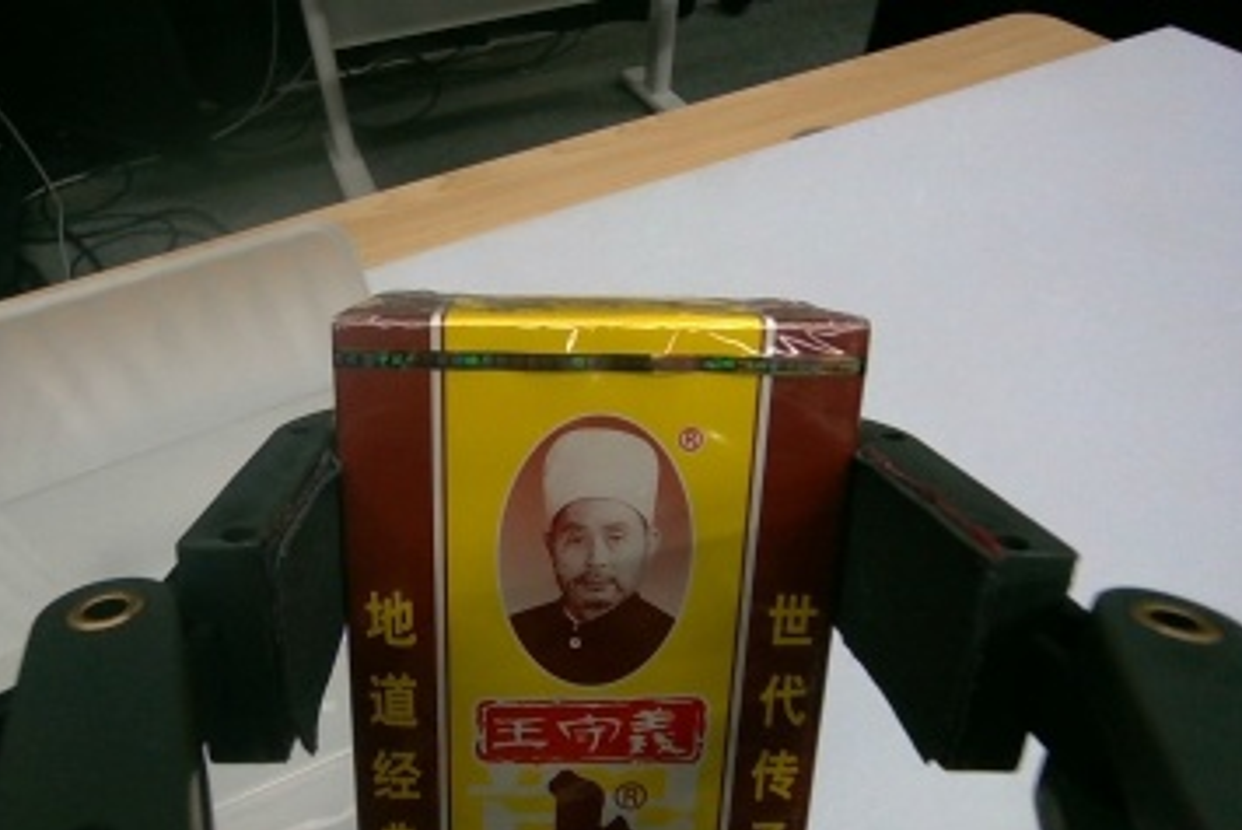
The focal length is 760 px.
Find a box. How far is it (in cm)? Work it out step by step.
Position in the image: (600, 446)
Edge pixels: (348, 567), (834, 567)
Size in the image = 834 - 348 = 486 px
Actual size ≈ 5.6 cm
Distance = focal length · actual size / size in the image = 760 · 5.6 / 486 = 8.8 cm
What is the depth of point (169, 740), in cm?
5.1
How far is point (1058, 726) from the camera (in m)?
0.064
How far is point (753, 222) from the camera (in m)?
0.365
